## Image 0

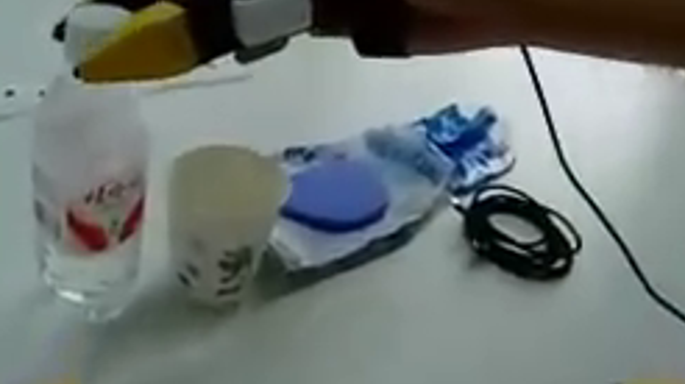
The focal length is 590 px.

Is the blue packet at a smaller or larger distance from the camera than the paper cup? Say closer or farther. farther
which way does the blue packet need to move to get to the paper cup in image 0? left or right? left
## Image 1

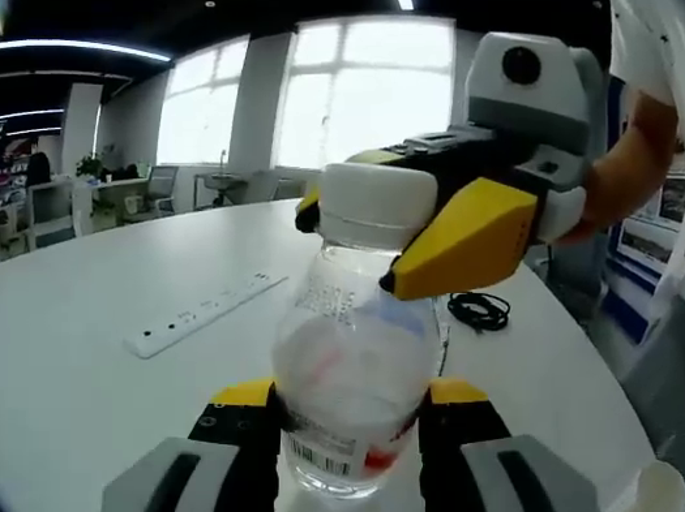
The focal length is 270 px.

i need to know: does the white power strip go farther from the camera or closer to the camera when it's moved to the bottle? closer
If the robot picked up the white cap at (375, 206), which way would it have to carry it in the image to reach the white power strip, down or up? down
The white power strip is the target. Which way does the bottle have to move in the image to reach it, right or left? left
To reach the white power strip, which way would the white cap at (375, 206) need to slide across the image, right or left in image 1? left
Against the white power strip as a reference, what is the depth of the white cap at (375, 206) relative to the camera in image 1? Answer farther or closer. closer
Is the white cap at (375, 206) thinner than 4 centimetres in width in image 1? yes
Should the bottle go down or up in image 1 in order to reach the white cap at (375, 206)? up
